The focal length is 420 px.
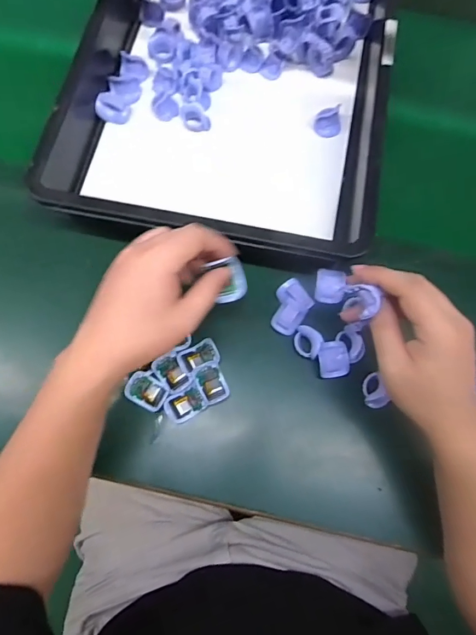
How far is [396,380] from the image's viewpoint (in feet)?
1.122

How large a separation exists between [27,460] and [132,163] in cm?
38.1

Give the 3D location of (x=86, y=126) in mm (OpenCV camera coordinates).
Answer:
(-189, -239, 528)

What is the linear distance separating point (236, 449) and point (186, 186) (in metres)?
0.359

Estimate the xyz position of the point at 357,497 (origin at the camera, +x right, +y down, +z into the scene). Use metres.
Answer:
(0.141, 0.213, 0.498)

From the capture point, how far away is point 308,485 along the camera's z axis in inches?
21.06

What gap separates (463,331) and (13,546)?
1.266 feet

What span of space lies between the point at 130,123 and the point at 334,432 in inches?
18.42

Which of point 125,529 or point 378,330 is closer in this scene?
point 378,330

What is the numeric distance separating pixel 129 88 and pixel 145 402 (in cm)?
39.9

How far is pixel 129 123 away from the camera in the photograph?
0.546 m

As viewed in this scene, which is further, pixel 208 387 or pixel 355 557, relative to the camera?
pixel 355 557

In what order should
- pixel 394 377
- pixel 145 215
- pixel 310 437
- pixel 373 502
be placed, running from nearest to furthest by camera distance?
pixel 394 377, pixel 145 215, pixel 373 502, pixel 310 437

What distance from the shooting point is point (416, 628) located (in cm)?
50.9

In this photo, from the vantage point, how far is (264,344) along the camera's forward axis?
1.817 feet

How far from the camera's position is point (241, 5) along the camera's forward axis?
0.589m

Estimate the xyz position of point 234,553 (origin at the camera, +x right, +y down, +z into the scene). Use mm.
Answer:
(-4, 288, 516)

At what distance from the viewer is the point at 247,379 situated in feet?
1.865

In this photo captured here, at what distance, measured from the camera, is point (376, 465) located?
0.483 m

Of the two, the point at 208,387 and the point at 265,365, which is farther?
the point at 265,365

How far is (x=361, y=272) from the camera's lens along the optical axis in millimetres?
350

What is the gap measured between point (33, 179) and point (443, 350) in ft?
1.370

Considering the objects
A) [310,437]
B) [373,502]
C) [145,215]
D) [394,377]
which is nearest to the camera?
[394,377]
